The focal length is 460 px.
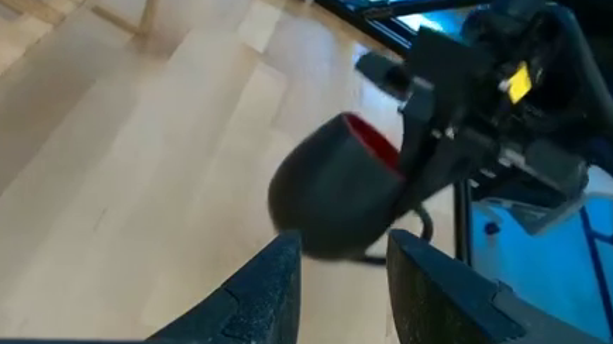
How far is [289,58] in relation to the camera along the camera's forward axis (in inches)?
25.07

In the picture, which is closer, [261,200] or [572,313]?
[261,200]

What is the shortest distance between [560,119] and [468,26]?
0.296 ft

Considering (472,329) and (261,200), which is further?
(261,200)

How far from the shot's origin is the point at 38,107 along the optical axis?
41.6cm

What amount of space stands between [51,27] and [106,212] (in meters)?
0.180

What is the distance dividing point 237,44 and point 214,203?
9.65 inches

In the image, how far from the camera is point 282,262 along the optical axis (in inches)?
3.34

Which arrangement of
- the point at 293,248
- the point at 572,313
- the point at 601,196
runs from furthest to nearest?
the point at 572,313, the point at 601,196, the point at 293,248

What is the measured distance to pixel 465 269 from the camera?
82mm

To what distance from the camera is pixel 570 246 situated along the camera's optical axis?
7.789 feet

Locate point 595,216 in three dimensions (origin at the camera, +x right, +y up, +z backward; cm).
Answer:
(160.9, -24.7, -254.9)

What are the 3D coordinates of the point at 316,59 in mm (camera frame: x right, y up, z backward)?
(14, 164, -665)

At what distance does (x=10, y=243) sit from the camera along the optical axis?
0.346 m

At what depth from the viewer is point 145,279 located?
0.382 m

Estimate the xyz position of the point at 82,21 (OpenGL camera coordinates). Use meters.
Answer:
(-0.247, 0.165, -0.493)

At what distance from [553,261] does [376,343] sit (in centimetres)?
210.8

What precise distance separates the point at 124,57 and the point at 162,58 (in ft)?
0.141

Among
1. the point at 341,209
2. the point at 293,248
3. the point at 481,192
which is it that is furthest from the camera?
the point at 481,192

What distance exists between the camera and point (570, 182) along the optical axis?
0.272 metres

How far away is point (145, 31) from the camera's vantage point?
1.734ft

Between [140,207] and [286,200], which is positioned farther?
[140,207]

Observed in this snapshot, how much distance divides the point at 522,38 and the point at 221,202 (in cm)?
30.3
